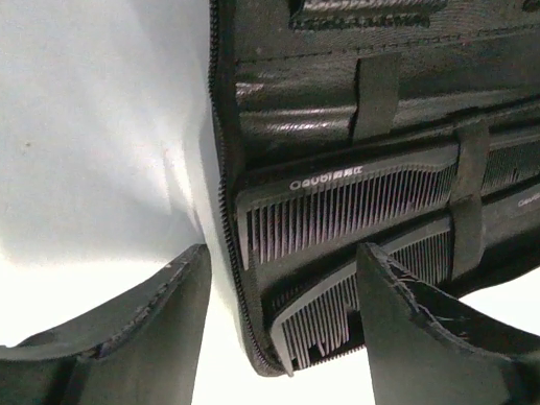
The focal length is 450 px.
> The surface at 321,346 from the surface at 378,343, distance?
Approximately 72mm
> how far away is the surface at 378,343 from the camera in this shot
Approximately 110mm
> Assess if the surface at 146,366 is at a larger distance from the camera than the surface at 241,20.
Nope
> Does the surface at 321,346 appear deeper in the image than the surface at 436,348?
Yep
> For this image, is the surface at 186,336 less than 60mm away from the camera?
Nope
